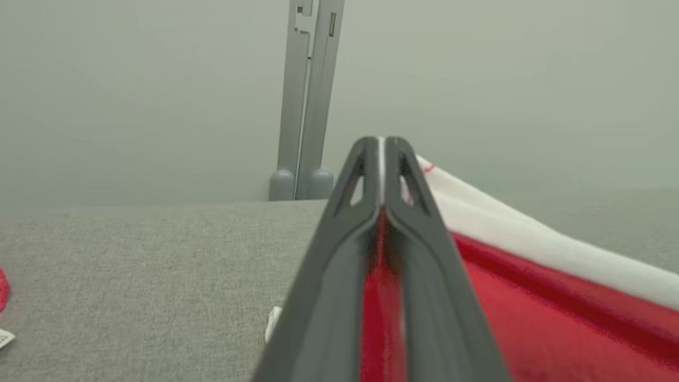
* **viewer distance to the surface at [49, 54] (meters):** 0.544
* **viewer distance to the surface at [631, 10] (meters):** 0.695
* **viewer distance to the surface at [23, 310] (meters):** 0.263
